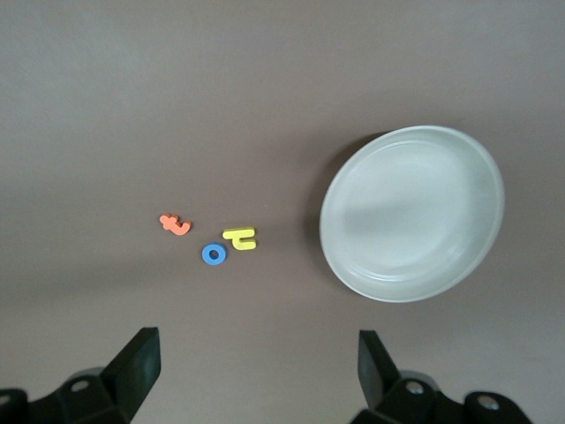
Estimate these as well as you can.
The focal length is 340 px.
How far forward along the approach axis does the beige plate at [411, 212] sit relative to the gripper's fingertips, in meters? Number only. 0.221
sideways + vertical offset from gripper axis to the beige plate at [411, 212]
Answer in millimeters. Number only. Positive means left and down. (-155, -35)
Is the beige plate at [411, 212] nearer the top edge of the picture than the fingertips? yes
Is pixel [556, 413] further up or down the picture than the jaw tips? down
